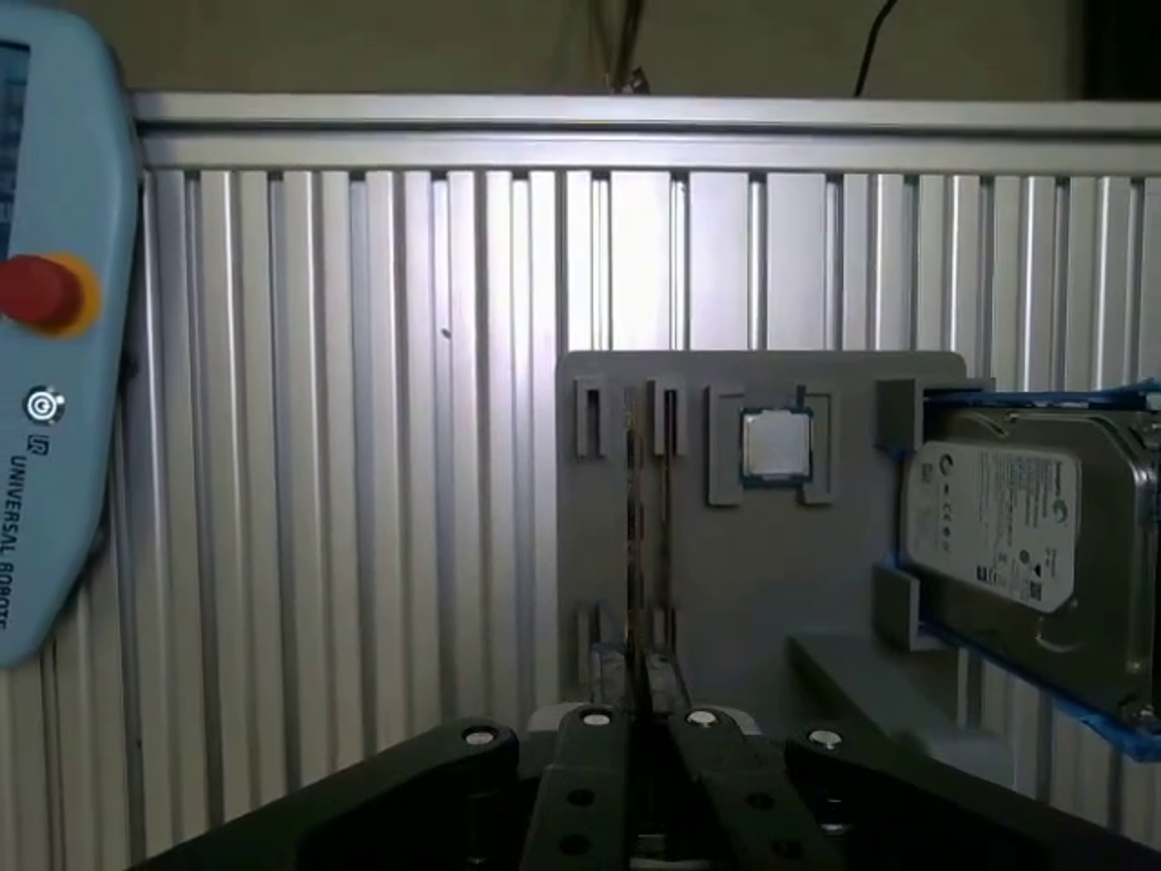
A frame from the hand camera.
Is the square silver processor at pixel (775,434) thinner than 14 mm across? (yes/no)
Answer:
No.
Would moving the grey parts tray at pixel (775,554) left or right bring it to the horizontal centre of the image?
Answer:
Left.
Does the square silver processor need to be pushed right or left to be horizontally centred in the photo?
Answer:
Left.
